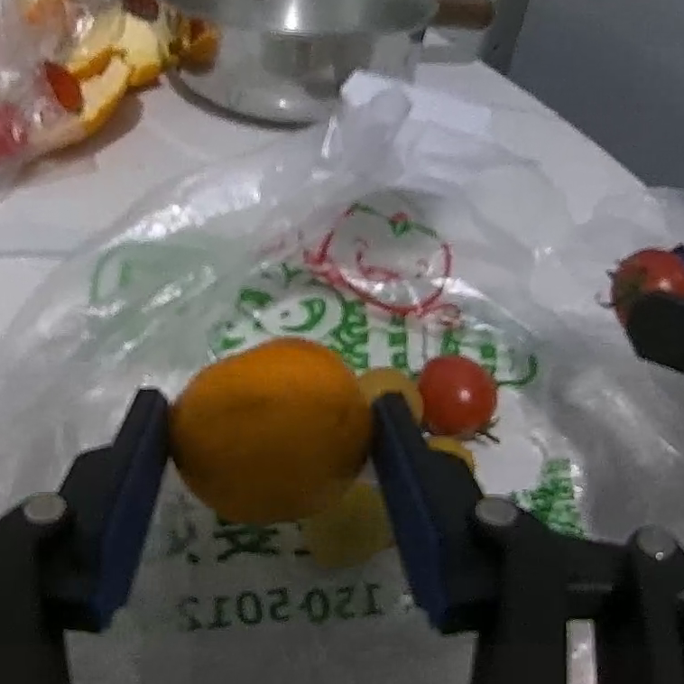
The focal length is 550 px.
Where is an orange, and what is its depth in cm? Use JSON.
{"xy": [272, 424], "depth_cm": 10.5}
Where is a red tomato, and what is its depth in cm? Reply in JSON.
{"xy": [462, 395], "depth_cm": 16.2}
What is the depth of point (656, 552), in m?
0.060
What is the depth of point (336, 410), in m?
0.110
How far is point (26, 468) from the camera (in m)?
0.149
